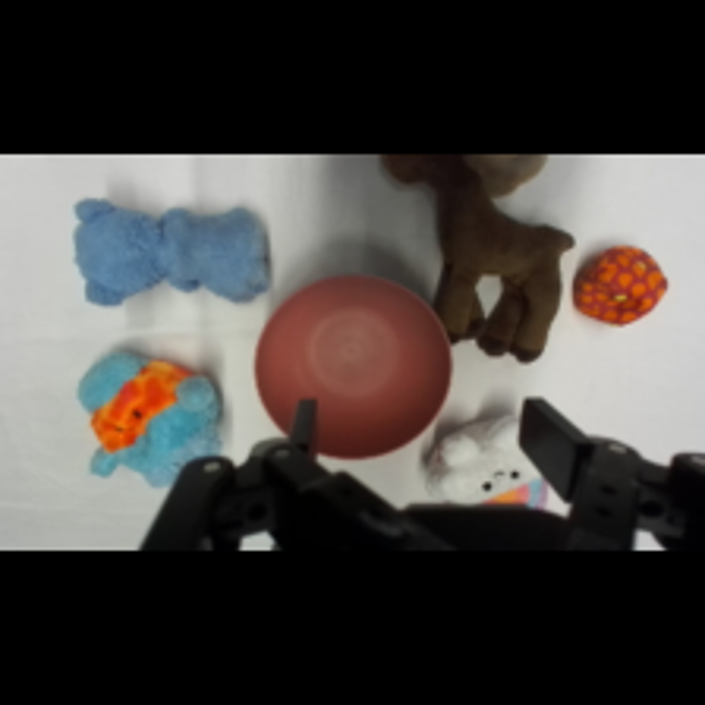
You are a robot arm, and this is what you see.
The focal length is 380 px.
**Question:** What distance is the bowl at 354,366 from the camera at, in centimeters? Roughly is fine. Reply in plain English.
**Answer:** The camera is separated from the bowl at 354,366 by 40 cm.

**Question:** Estimate the distance from the camera to the ball at 618,284. Answer in centimeters. Roughly is fine. Reply in plain English.
**Answer:** The distance between the lens and the ball at 618,284 is 33 cm.

**Question:** The spot at 180,511 vs the spot at 508,310: is the first one farther from the camera?
**Answer:** no

**Question:** Which of these is closer to the viewer: the spot at 272,520 or the spot at 310,319? Reply in plain English.
**Answer:** Out of the spot at 272,520 and the spot at 310,319, closest to the camera is the spot at 272,520.

**Question:** what is distance of the spot at 228,398 to the camera
Answer in centimeters. Roughly is fine. Reply in plain English.
**Answer:** The estimated depth of the spot at 228,398 from the camera is 41 cm.

**Question:** What's the depth of the spot at 391,363 in this frame, in centimeters? Roughly is fine. Reply in plain English.
**Answer:** The spot at 391,363 is at a depth of 40 cm.

**Question:** Tell me the distance from the viewpoint to the spot at 369,291. Answer in centimeters. Roughly is fine. Reply in plain English.
**Answer:** Measured from the camera, the spot at 369,291 is 35 cm away.

**Question:** Estimate the true distance between the spot at 310,319 and the ball at 618,284. Answer in centimeters. Roughly is fine. Reply in plain English.
**Answer:** The distance from the spot at 310,319 to the ball at 618,284 is 28 cm.

